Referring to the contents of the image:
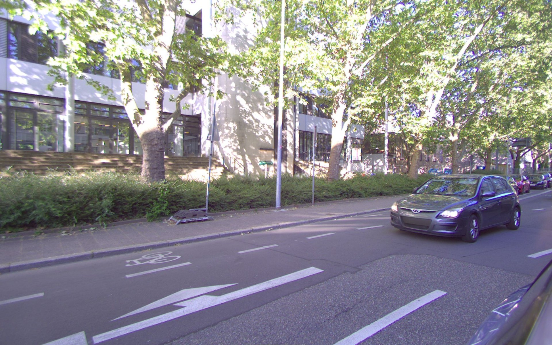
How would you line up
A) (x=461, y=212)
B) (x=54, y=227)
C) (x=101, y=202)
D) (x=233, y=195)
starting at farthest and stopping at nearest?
(x=233, y=195) → (x=101, y=202) → (x=54, y=227) → (x=461, y=212)

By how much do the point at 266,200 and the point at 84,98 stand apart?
14.4m

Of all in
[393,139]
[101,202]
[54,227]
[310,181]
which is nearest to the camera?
[54,227]

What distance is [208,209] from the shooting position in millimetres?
9155

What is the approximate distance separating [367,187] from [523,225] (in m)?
7.70

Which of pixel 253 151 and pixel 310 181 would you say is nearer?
pixel 310 181

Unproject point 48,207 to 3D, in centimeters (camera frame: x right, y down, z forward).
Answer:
(-503, 83, 643)

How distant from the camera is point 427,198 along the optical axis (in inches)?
265

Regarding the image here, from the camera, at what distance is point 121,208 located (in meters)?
7.45

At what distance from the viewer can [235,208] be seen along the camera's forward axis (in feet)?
31.8

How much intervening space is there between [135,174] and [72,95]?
1257 cm

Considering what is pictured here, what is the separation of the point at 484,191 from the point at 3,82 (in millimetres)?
21709

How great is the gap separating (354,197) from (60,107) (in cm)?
1807

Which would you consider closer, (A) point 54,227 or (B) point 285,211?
(A) point 54,227

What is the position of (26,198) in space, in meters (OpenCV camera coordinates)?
(-5.48, 0.63, 6.37)

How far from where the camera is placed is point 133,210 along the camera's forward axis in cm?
780

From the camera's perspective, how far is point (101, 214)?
7.06 m

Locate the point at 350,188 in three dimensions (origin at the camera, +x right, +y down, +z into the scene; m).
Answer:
(3.79, 0.90, 13.81)

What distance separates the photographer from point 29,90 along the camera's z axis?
1596cm

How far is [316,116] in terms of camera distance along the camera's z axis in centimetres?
3133

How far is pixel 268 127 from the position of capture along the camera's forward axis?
816 inches

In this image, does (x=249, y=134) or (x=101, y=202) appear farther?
(x=249, y=134)

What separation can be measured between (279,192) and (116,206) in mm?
5318
